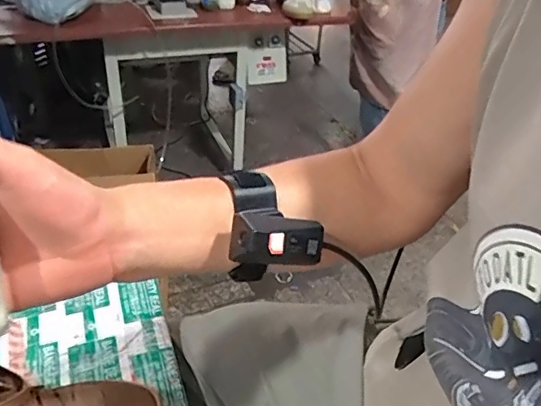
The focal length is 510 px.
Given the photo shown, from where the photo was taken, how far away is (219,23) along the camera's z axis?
169.1cm

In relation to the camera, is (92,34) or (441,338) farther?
(92,34)

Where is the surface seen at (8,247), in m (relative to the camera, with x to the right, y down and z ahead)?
(-0.163, 0.028, 0.320)

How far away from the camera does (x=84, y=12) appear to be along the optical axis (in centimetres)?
157.3

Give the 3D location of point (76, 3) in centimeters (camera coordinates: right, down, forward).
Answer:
(-58.1, -59.8, 153.9)

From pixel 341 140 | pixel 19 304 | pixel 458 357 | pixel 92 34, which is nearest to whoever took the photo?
pixel 458 357

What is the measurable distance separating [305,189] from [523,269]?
0.647 feet

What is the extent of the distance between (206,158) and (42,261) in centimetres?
197.9

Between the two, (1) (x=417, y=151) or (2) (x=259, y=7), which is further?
(2) (x=259, y=7)

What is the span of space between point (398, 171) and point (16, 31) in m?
1.45

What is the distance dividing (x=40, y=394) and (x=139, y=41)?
132.9 cm

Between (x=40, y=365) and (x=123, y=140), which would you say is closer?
(x=40, y=365)

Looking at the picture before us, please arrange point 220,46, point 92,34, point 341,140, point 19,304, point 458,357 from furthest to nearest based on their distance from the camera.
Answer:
1. point 341,140
2. point 220,46
3. point 92,34
4. point 19,304
5. point 458,357

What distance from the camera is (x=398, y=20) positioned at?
1.69 meters

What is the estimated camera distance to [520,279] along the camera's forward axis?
0.840ft

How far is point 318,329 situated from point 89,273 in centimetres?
31.5

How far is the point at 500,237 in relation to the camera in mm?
275

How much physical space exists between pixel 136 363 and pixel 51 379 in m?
0.09

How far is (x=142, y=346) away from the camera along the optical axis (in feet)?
2.02

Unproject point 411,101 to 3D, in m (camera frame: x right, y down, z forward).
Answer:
(0.109, -0.079, 0.396)

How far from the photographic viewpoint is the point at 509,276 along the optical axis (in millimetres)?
266

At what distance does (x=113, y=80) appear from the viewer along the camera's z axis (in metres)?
1.71

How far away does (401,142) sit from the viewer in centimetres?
38.8
